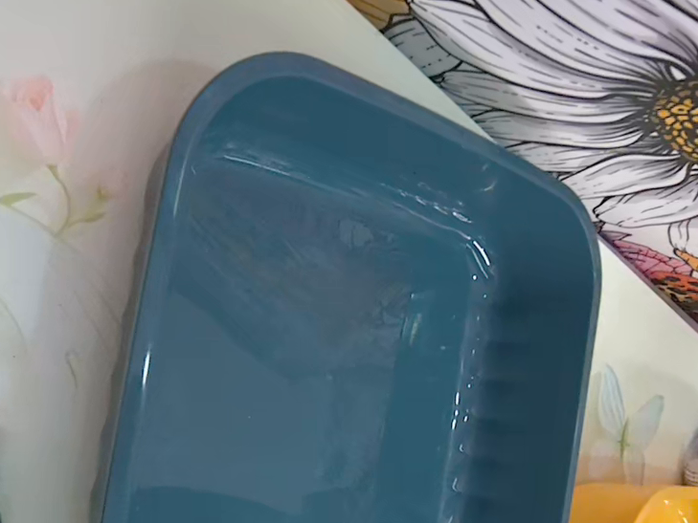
The picture puts pixel (488, 449) at a depth of 37.7 cm.
Of pixel (419, 91) and pixel (156, 259), the one farther from the camera is pixel (419, 91).
The camera depth at pixel (616, 470) is 50.4 cm.
Pixel (446, 161) lies at roughly 30.4 cm from the camera.
Of pixel (330, 44) and pixel (493, 112), the camera is farther from pixel (493, 112).
